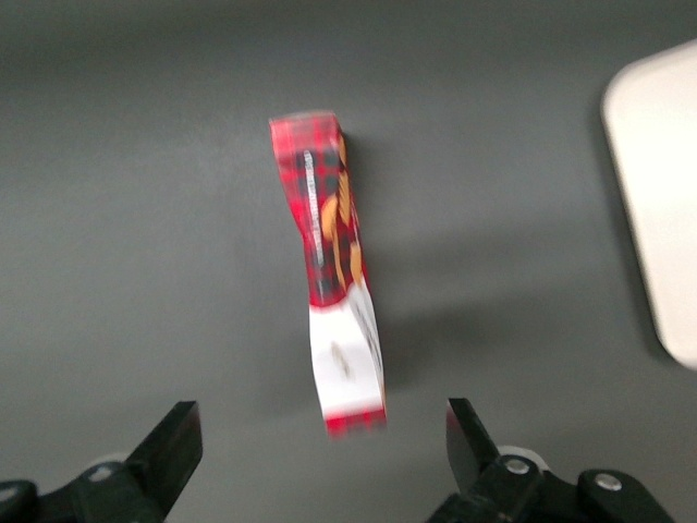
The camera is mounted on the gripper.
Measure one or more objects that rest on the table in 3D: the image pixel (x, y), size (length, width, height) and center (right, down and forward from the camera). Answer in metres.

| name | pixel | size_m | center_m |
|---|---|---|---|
| red plaid snack wrapper | [308, 148] | [0.120, 0.042, 0.108] | [-0.016, -0.038, 0.315] |

